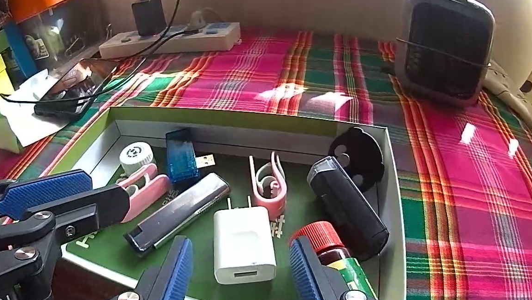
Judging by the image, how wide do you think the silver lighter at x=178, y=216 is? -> Probably around 2.0cm.
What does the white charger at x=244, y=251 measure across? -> 3.2cm
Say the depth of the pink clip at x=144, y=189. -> Close to 18.9cm.
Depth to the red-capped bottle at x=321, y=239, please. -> It's roughly 13.7cm from the lens.
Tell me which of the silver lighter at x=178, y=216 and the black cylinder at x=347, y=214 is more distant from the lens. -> The silver lighter, it's more distant.
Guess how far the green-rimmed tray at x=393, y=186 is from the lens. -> Its depth is about 15.4cm.
